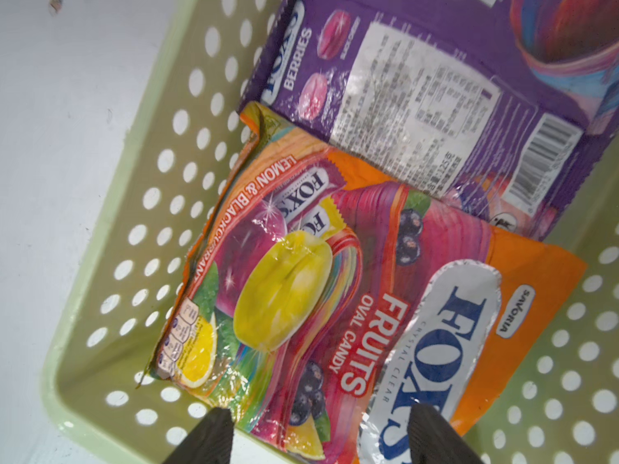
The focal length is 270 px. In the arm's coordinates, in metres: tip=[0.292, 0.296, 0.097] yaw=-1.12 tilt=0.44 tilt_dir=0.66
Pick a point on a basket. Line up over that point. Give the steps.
Basket: pixel (580, 422)
Where the gripper would land: (321, 371)
Gap right in the image: about 0.105 m
Gap up in the image: about -0.011 m
Image right, in the arm's axes = (cos(yaw), sin(yaw)) = (cos(-1.12), sin(-1.12)) = (0.436, -0.900)
Image up, in the arm's axes = (-sin(yaw), cos(yaw)) = (0.900, 0.436)
Move = gap right * image right + gap up * image up = 0.105 * (0.436, -0.900) + (-0.011) * (0.900, 0.436) = (0.036, -0.099) m
Goal = tip + move = (0.292, 0.296) + (0.036, -0.099) = (0.328, 0.197) m
Length of the move = sqrt(0.036^2 + (-0.099)^2) = 0.105 m
Lined up already (within 0.02 m)? 0.105 >= 0.02, so no
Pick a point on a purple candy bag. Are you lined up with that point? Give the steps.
Purple candy bag: pixel (476, 95)
Where the gripper would land: (321, 371)
Gap right in the image: about 0.063 m
Gap up in the image: about 0.115 m
Image right, in the arm's axes = (cos(yaw), sin(yaw)) = (cos(-1.12), sin(-1.12)) = (0.436, -0.900)
Image up, in the arm's axes = (-sin(yaw), cos(yaw)) = (0.900, 0.436)
Move = gap right * image right + gap up * image up = 0.063 * (0.436, -0.900) + 0.115 * (0.900, 0.436) = (0.131, -0.007) m
Goal = tip + move = (0.292, 0.296) + (0.131, -0.007) = (0.423, 0.289) m
Length of the move = sqrt(0.131^2 + (-0.007)^2) = 0.131 m
Lined up (within 0.02 m)? 0.131 >= 0.02, so no
